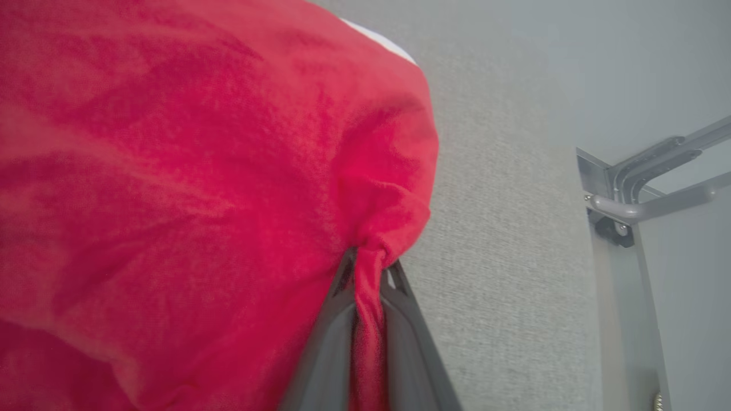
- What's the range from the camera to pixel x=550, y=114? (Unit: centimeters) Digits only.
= 24.1
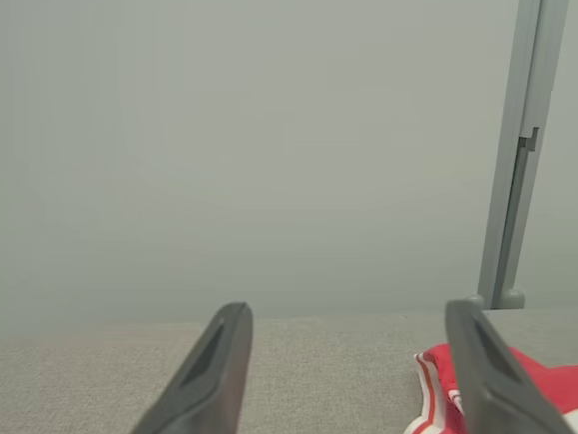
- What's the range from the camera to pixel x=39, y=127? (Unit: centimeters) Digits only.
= 69.7
